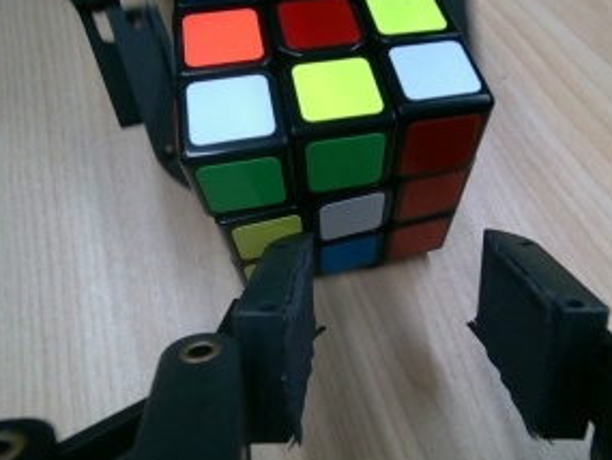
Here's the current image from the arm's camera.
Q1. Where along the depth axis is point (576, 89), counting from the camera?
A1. 16.7 cm.

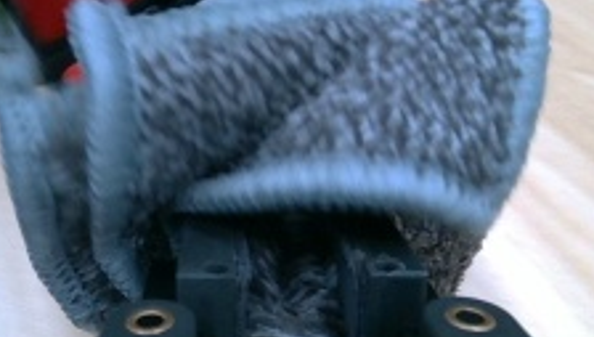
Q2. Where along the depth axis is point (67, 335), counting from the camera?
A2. 15.2 cm.

